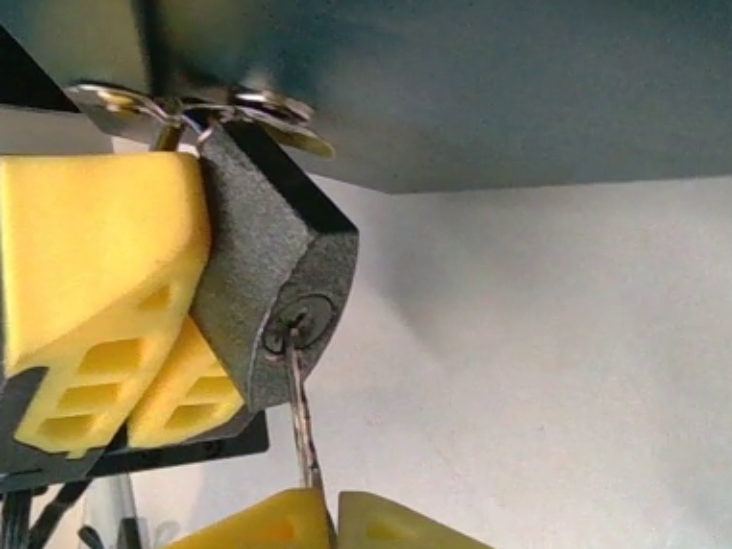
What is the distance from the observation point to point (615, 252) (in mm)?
147

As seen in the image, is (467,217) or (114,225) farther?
(467,217)

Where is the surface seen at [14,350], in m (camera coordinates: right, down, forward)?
(-0.053, 0.011, 0.110)

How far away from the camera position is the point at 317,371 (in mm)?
272

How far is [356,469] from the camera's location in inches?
9.36

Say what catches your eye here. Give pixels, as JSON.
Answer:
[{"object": "thin silvery shackle", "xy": [304, 423]}]

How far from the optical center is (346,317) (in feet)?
0.829

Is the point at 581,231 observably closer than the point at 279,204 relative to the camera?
No

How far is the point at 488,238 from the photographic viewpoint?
184mm

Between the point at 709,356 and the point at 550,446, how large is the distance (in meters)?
0.044

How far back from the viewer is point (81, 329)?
110 millimetres

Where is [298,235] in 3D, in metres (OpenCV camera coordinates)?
(-0.009, -0.005, 0.100)

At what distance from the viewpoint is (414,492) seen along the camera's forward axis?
207 mm

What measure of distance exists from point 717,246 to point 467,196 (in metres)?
0.076

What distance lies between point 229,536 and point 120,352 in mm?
54

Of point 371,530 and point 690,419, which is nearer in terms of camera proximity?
point 371,530

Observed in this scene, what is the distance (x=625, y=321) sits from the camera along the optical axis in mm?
143
